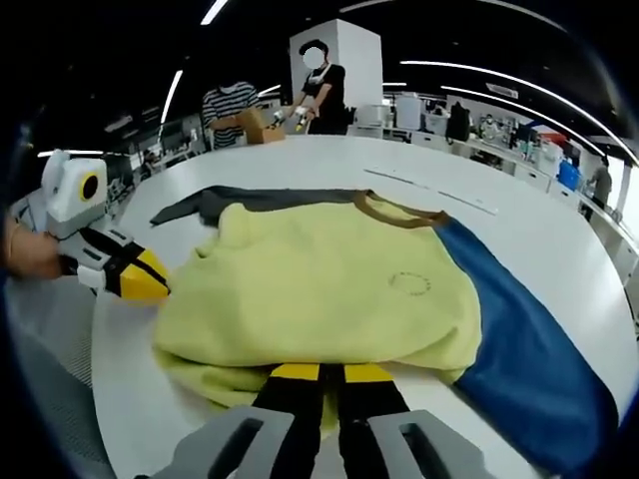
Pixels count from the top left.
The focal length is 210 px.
the depth at point x=191, y=380? (Unit: m) Answer in JSON.
Answer:
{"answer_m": 0.085}
Guess how far point x=332, y=85 is from the lens. (Unit: m) Answer in JSON.
Answer:
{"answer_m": 1.315}
What's the depth of point x=324, y=364 in this frame? (Unit: m) Answer in JSON.
Answer:
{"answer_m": 0.095}
